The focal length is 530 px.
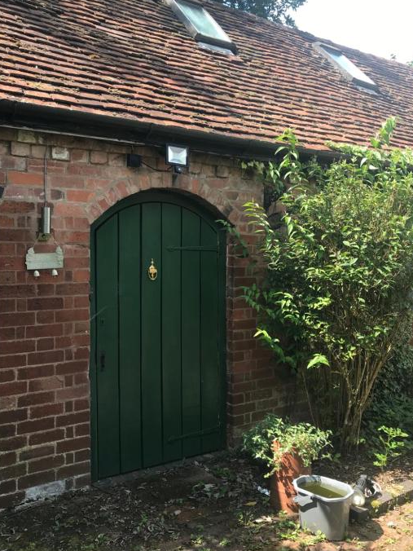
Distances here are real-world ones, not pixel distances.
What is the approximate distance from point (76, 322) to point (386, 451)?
3.24m

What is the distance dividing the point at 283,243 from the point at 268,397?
72.2 inches

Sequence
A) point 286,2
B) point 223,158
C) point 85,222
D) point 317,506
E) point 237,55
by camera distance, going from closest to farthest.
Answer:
point 317,506 < point 85,222 < point 223,158 < point 237,55 < point 286,2

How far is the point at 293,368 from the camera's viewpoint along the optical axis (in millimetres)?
5472

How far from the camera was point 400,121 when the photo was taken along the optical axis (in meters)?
8.49

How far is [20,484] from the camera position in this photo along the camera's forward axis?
426 centimetres

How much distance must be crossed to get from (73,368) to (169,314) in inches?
42.6

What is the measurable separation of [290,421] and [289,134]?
3.18 metres

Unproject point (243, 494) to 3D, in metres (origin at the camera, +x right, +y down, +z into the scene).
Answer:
(0.32, 1.86, 4.51)

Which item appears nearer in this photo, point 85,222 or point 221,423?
point 85,222

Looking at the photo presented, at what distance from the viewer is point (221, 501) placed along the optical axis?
4.39 meters

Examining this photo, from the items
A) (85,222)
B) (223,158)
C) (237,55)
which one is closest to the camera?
(85,222)

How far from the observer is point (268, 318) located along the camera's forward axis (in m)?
5.46

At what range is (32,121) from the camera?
421 cm

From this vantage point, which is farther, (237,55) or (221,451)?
(237,55)

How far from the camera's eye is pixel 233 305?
5.48 m

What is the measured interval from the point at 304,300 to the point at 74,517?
8.57 feet

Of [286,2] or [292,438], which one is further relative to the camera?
[286,2]

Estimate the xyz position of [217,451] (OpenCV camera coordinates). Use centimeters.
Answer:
(11, 184, 554)

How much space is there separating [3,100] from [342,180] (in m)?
2.96

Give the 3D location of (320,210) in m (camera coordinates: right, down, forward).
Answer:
(1.04, -0.59, 4.79)

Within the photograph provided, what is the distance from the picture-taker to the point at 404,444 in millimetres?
5440

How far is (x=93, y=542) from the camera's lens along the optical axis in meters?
3.72
